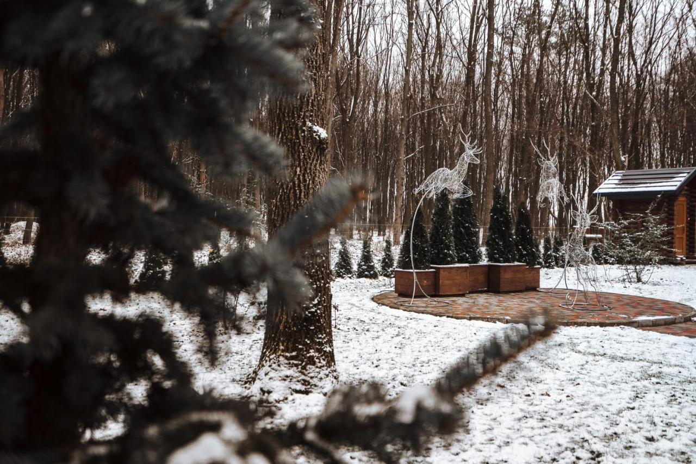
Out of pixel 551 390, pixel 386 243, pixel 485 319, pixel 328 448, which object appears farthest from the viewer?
pixel 386 243

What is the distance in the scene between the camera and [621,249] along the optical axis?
1354 cm

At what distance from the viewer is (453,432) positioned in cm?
65

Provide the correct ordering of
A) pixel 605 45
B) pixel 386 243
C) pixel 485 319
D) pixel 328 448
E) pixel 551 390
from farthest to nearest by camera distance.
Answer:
pixel 605 45, pixel 386 243, pixel 485 319, pixel 551 390, pixel 328 448

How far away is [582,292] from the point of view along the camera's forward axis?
400 inches

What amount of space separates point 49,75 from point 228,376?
4.14 metres

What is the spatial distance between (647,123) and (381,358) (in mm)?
28444

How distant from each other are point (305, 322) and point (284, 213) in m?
0.97

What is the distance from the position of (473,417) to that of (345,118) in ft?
55.1

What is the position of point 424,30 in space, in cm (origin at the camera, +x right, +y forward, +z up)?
(367, 2159, 959)

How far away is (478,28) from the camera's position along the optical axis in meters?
20.5

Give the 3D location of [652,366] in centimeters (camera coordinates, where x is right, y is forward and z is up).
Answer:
(342, 508, -151)

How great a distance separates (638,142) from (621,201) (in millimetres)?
9260

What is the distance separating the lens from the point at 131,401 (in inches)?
31.4

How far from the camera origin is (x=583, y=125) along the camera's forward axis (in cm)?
2647

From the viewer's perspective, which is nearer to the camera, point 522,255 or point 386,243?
point 522,255

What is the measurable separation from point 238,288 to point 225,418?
0.73 feet

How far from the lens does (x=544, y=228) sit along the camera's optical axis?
77.7 ft

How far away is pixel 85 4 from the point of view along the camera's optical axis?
0.55m

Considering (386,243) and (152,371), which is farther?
(386,243)

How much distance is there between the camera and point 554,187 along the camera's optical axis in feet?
29.3

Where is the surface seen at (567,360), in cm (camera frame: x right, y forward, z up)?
(254, 523, -149)

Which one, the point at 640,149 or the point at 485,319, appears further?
the point at 640,149
